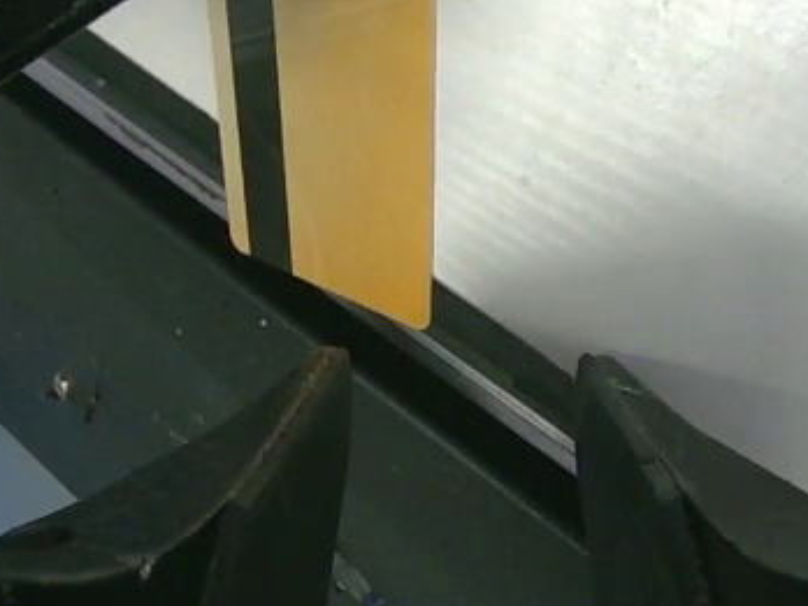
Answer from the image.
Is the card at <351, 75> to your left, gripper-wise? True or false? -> true
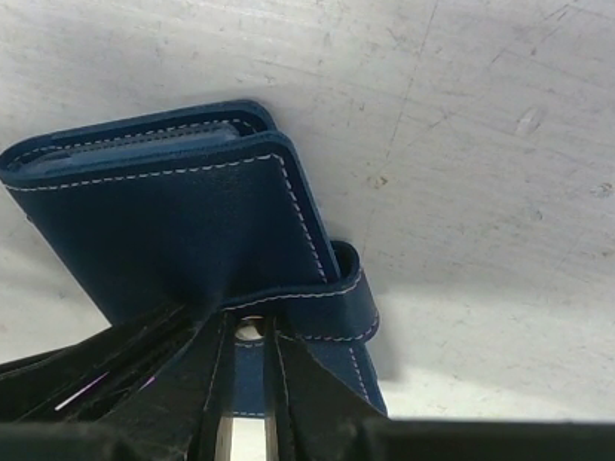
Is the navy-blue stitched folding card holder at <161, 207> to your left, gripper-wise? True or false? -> true
